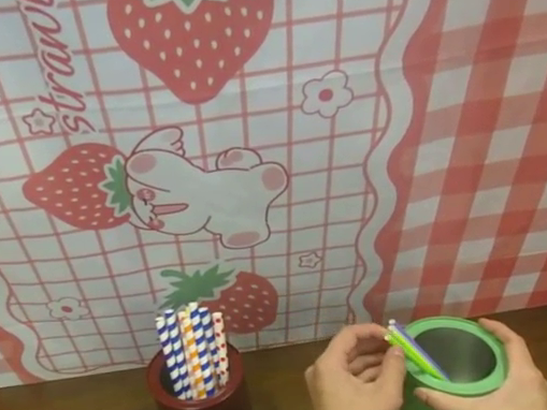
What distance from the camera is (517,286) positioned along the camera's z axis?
72.2cm

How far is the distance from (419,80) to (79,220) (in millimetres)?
347

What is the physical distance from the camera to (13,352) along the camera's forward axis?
2.040 ft

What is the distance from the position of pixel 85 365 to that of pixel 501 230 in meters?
0.555

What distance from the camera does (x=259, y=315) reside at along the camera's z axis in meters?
0.662

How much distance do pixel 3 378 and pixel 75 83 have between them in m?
0.487

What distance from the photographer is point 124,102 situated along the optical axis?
43.4 cm

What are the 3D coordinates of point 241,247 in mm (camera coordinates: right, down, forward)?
(-37, 52, 569)

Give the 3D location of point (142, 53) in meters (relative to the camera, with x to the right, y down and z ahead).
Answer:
(-0.104, -0.131, 0.408)

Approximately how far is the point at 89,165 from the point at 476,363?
435 mm

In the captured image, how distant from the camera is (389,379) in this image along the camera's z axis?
434 mm

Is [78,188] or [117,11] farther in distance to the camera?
[78,188]

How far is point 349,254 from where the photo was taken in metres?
0.610

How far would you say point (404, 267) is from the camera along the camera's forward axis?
653 millimetres

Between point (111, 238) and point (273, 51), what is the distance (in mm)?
260

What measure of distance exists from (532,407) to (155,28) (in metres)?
0.467

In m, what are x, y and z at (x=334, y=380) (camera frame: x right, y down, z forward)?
(0.049, 0.160, 0.430)

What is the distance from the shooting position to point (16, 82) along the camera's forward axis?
0.412m

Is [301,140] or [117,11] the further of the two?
[301,140]

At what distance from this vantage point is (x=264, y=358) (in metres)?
0.690
